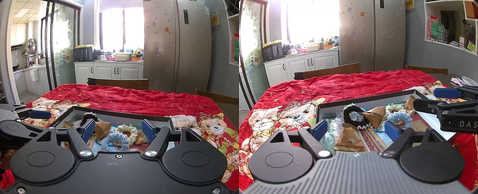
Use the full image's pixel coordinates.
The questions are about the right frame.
**Question:** How far into the scene is the cream scrunchie at (x=392, y=108), counting from the camera, in cm?
**Answer:** 29 centimetres.

**Question:** What's the z-distance of the shallow black-rimmed tray at (x=373, y=100) from the camera, in cm?
**Answer:** 32 centimetres.

**Question:** Which is further off, the light blue crochet scrunchie at (x=399, y=119) or the spot at (x=451, y=95)?
**Answer:** The light blue crochet scrunchie at (x=399, y=119).

**Question:** Need depth of the spot at (x=385, y=27) from the camera. [cm]
**Answer:** 122 centimetres.

